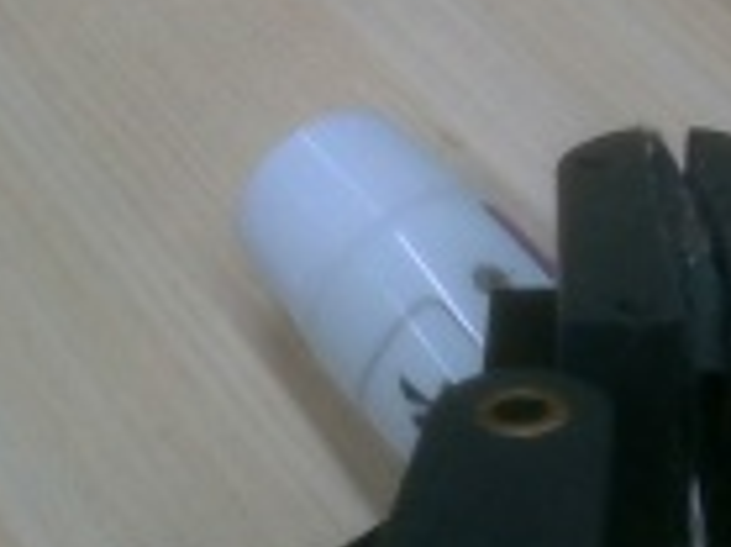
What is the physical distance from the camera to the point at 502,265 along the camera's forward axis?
0.441 ft

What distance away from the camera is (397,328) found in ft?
0.434

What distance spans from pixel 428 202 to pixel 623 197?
0.049 meters

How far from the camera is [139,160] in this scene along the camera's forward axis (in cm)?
18.5

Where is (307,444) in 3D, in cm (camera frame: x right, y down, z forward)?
(-0.7, 2.2, 16.0)

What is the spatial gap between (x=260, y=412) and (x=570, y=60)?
72 millimetres

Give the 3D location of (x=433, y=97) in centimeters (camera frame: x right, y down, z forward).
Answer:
(1.1, -2.8, 18.1)

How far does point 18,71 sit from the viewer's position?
19.6 cm

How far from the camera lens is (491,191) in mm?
172

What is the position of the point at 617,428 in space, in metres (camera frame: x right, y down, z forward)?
(0.017, 0.011, 0.078)

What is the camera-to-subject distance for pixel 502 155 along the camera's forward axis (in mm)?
174

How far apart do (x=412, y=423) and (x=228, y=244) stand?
0.055 meters

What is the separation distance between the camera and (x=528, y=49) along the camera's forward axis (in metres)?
0.182

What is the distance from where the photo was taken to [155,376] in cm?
16.8

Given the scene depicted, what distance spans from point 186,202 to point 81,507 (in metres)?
0.046

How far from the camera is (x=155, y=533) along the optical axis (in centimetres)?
15.8
